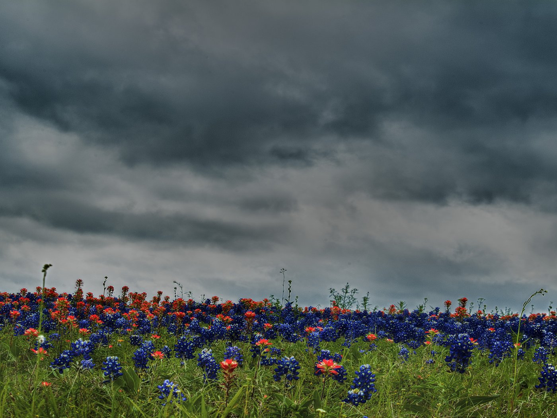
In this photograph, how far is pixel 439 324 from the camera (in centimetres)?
1133

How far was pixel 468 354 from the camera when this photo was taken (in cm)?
573

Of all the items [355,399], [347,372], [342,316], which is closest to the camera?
[355,399]

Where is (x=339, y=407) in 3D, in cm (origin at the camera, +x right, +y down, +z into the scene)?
(78, 252, 505)

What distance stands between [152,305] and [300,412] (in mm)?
9531

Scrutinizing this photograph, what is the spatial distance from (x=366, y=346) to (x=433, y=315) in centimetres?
545

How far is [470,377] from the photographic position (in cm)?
646

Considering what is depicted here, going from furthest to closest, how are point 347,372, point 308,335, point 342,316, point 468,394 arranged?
1. point 342,316
2. point 308,335
3. point 347,372
4. point 468,394

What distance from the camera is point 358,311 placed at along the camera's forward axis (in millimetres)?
14664

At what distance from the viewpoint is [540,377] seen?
5.81 metres

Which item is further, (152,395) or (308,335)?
(308,335)

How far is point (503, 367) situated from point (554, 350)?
338cm

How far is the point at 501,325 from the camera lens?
39.1 ft

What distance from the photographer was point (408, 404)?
218 inches

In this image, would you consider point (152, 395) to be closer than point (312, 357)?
Yes

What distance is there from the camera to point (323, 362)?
436 centimetres

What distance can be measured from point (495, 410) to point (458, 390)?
0.49 meters

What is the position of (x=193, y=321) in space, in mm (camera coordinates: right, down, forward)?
(-2110, 2779, 9812)

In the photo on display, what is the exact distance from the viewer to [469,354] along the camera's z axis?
18.7 ft

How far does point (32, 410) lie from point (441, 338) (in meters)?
8.64

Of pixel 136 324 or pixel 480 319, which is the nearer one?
pixel 136 324

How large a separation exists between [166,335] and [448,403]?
24.5 feet

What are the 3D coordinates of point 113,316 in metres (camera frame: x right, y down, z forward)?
(-4.21, 2.75, 10.12)
